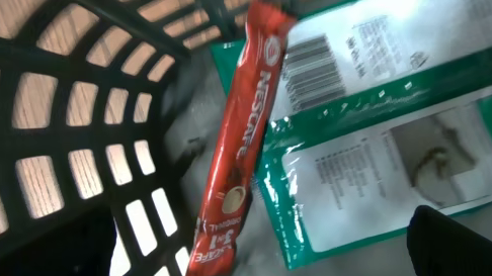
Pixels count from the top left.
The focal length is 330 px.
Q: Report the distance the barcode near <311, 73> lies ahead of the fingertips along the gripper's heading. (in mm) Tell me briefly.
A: The gripper's remaining advance to be level with the barcode near <311, 73> is 110 mm.
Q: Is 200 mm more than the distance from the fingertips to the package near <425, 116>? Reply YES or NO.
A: YES
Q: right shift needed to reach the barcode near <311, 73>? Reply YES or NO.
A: YES
